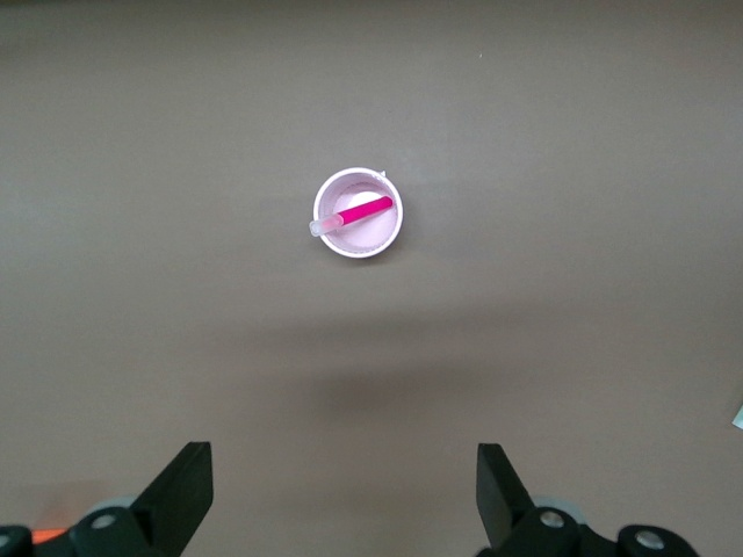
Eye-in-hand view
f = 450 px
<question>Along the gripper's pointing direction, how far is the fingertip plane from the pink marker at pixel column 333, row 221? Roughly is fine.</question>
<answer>12 in</answer>
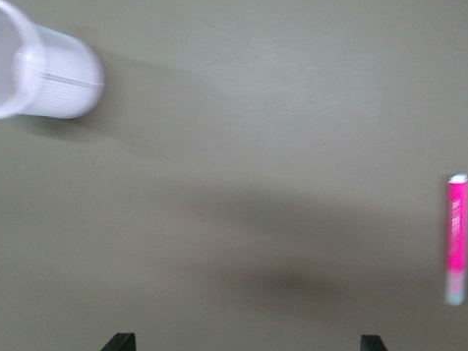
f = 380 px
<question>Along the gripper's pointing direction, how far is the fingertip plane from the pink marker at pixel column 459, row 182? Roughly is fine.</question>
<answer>9 in</answer>
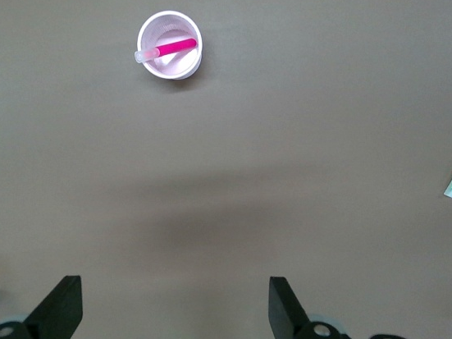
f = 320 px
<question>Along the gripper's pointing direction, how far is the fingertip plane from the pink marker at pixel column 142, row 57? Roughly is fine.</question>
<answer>11 in</answer>
